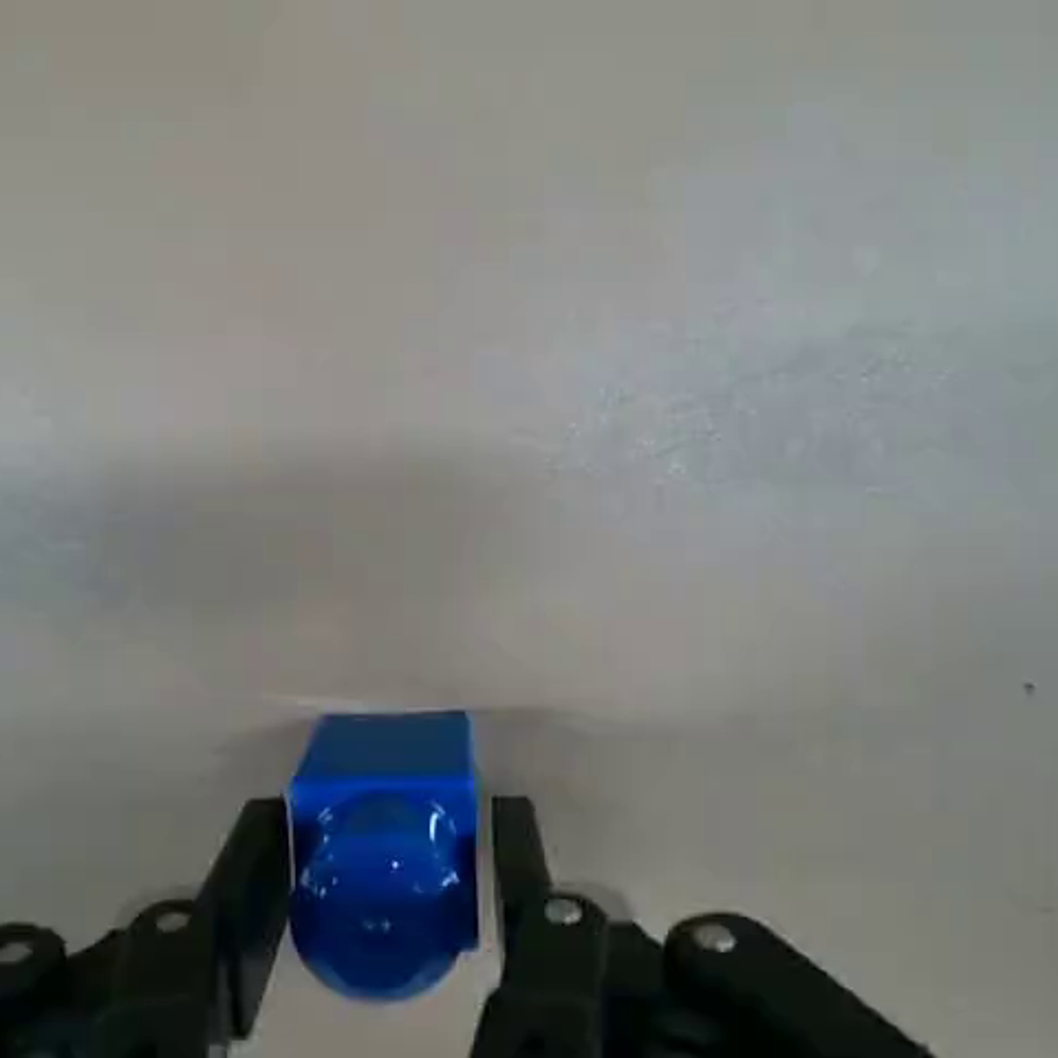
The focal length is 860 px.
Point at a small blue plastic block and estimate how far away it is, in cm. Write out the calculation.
Pixel: (382, 794)
Edges: (382, 715), (387, 1000)
Size in the image = √((387 − 382)² + (1000 − 715)²) = 285 px
True size ≈ 5.2 cm
Distance = focal length × true size ÷ size in the image = 860 × 5.2 ÷ 285 = 15.7 cm
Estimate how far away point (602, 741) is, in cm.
17.7
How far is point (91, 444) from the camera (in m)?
0.173
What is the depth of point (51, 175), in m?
0.168
